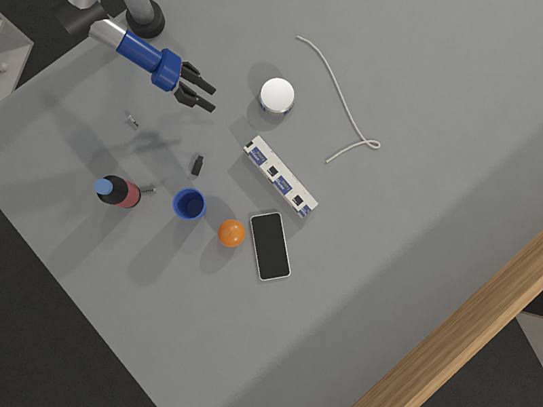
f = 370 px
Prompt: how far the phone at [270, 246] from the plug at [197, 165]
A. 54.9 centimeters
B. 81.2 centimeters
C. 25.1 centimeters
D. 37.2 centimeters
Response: C

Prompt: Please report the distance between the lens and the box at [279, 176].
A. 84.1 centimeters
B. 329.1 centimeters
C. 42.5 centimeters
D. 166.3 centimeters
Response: A

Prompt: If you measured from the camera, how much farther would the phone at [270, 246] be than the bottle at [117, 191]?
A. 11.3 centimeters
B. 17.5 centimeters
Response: A

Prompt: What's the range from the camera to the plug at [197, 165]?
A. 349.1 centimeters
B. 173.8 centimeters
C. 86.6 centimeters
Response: C

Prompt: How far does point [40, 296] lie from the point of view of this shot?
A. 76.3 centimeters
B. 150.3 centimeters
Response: B

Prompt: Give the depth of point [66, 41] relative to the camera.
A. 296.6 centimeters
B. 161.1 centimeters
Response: B

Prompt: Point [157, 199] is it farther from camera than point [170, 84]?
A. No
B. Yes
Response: B

